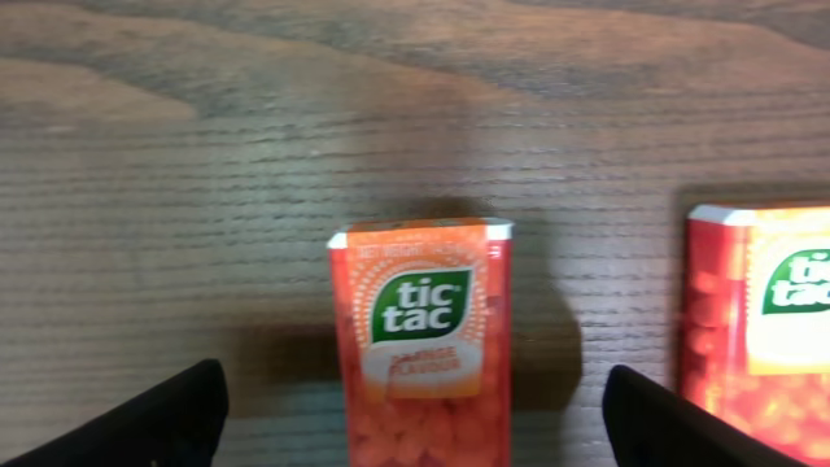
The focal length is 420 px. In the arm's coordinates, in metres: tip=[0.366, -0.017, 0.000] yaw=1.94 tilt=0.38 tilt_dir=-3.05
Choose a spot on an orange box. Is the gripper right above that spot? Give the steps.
Orange box: pixel (422, 344)
Where the gripper would land: (406, 390)
Offset right in the image ~ 0.003 m
Offset up in the image ~ 0.013 m
Image right, in the arm's axes = (cos(yaw), sin(yaw)) = (cos(1.94), sin(1.94)) = (-0.361, 0.933)
Image up, in the arm's axes = (-sin(yaw), cos(yaw)) = (-0.933, -0.361)
Move = offset right * image right + offset up * image up = 0.003 * (-0.361, 0.933) + 0.013 * (-0.933, -0.361) = (-0.013, -0.002) m
Goal = tip + move = (0.366, -0.017) + (-0.013, -0.002) = (0.353, -0.019) m
Distance to move = sqrt((-0.013)**2 + (-0.002)**2) = 0.013 m
Lined up (within 0.02 m)? 0.013 < 0.02, so yes
